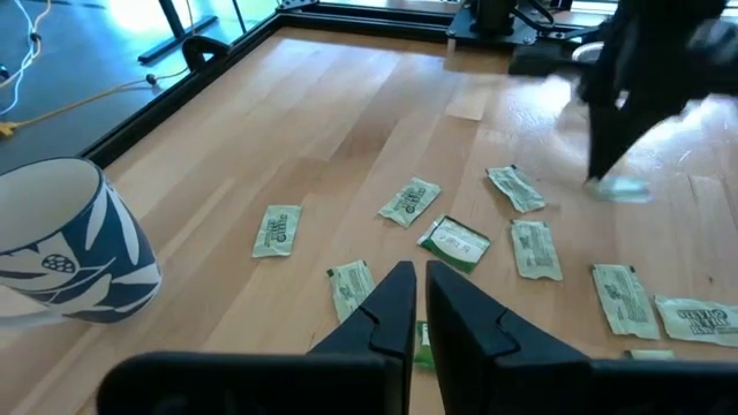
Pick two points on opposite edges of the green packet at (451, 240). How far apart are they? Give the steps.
Actual size ≈ 5.1 cm
Opposite edges: (430, 227), (480, 258)
Apparent size = √((480 − 430)² + (258 − 227)²) = 59 px
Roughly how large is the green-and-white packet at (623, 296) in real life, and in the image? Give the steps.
Actual size ≈ 5.7 cm
Opposite edges: (612, 265), (637, 336)
Apparent size = √((637 − 612)² + (336 − 265)²) = 75 px
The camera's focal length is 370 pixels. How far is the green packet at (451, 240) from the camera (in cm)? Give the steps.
Depth = focal length × actual size / apparent size = 370 × 5.1 / 59 = 32.0 cm
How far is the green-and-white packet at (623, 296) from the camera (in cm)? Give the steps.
Depth = focal length × actual size / apparent size = 370 × 5.7 / 75 = 28.1 cm
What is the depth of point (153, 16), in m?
3.335
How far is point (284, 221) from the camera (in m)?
0.348
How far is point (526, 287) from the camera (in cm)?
29.0
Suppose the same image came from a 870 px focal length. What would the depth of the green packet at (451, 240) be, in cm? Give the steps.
Depth = focal length × actual size / apparent size = 870 × 5.1 / 59 = 75.2 cm
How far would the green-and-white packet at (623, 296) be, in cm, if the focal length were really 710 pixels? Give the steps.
Depth = focal length × actual size / apparent size = 710 × 5.7 / 75 = 54.0 cm
